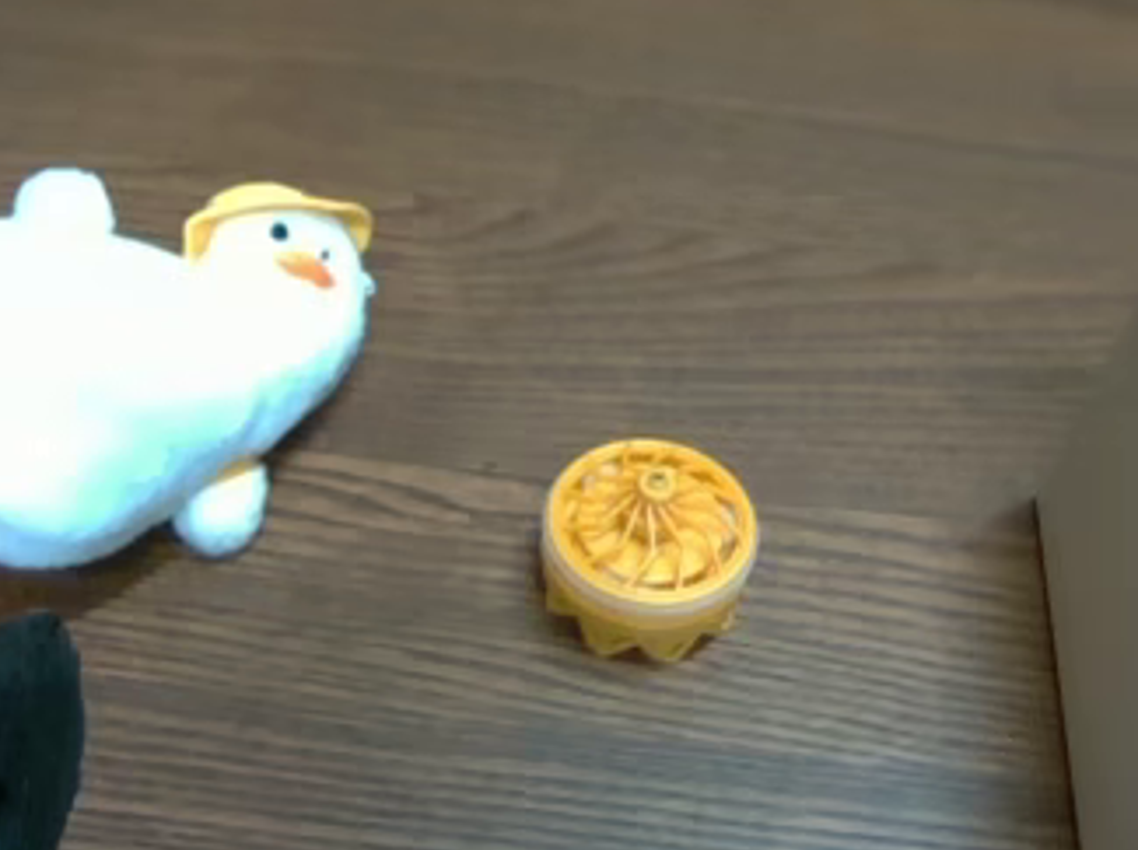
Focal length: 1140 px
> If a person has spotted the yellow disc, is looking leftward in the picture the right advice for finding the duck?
yes
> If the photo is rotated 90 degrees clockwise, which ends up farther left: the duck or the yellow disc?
the yellow disc
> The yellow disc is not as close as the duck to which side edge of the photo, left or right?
left
